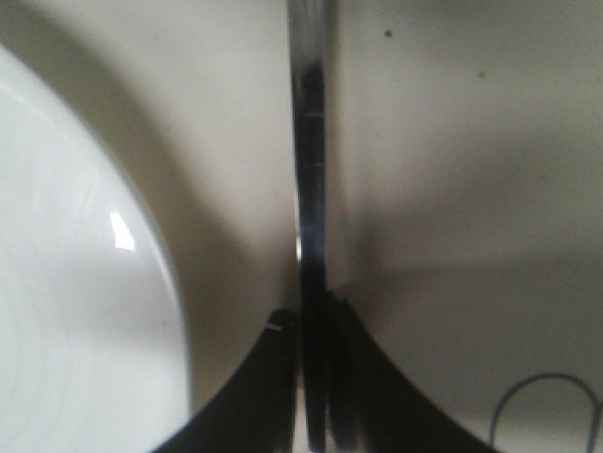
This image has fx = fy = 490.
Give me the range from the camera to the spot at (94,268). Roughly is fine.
Estimated at 5 in.
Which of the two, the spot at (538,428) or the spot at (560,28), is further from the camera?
The more distant is the spot at (538,428).
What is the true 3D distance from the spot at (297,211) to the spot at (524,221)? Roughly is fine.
Around 2 in, point to point.
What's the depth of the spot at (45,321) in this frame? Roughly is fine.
Roughly 5 in.
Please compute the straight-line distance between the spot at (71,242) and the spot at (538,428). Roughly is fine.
Approximately 5 in.
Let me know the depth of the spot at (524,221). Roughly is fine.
The camera is 5 in from the spot at (524,221).
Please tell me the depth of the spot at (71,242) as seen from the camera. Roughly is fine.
5 in.
